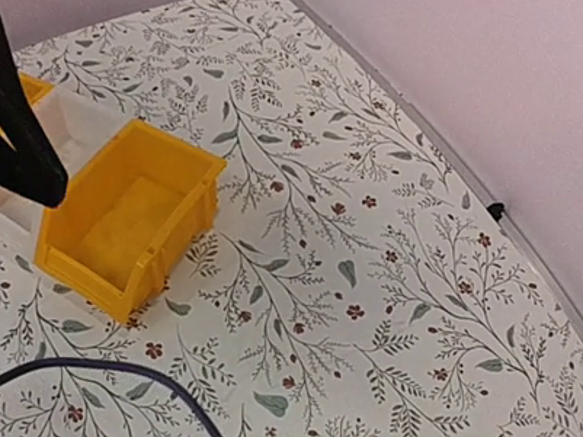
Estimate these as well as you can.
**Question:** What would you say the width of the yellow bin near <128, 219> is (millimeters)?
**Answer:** 180 mm

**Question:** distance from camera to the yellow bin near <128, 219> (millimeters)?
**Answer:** 530 mm

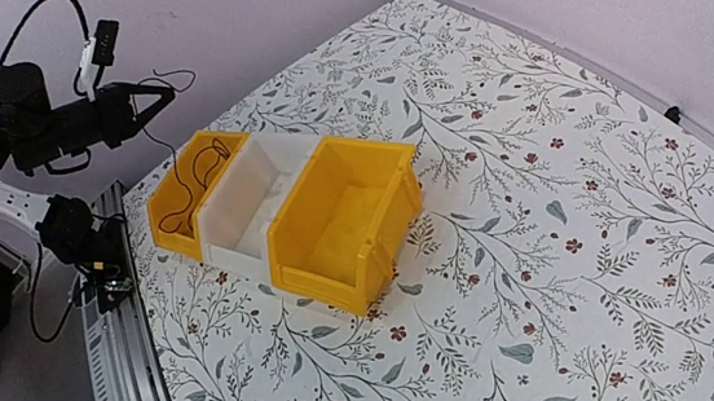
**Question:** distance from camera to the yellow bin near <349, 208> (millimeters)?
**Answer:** 537 mm

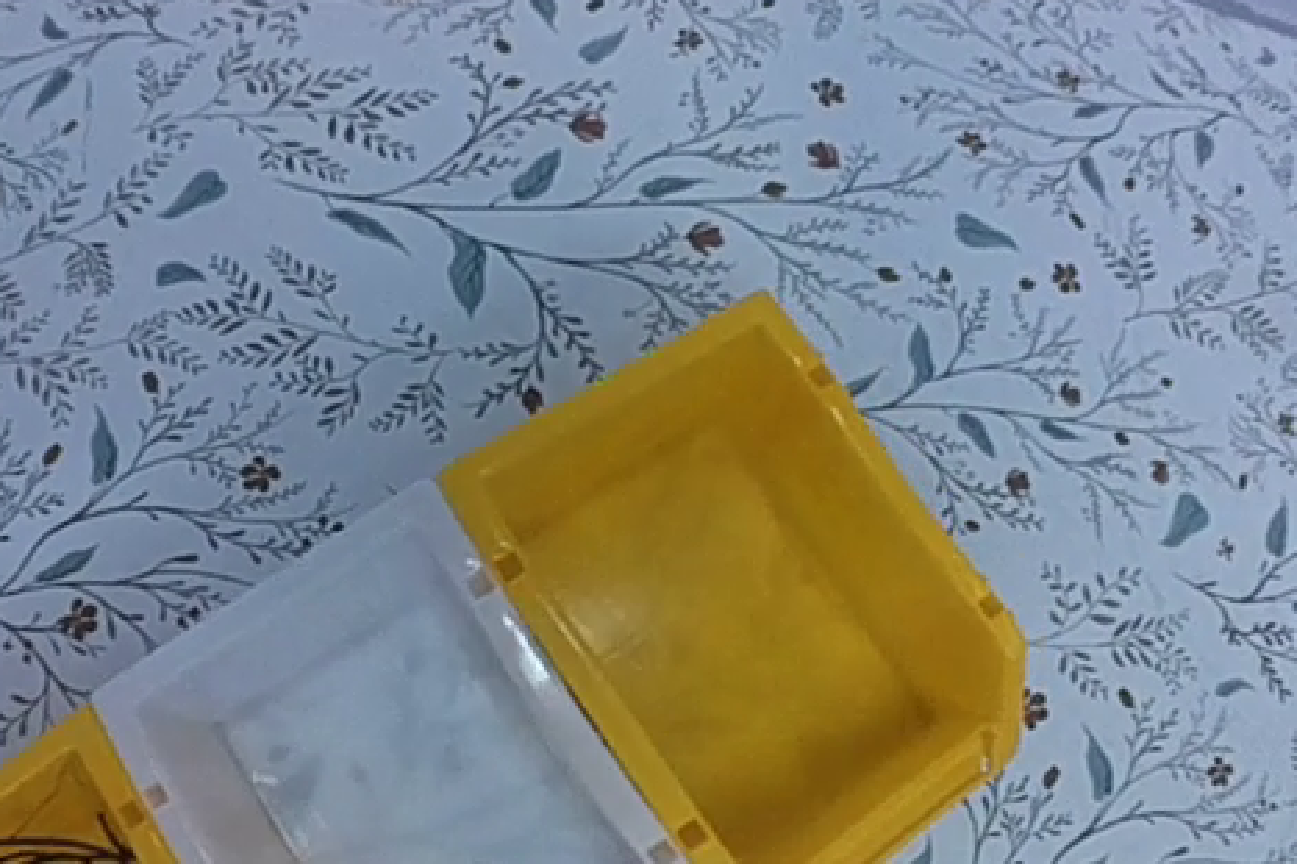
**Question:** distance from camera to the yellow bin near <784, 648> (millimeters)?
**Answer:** 343 mm

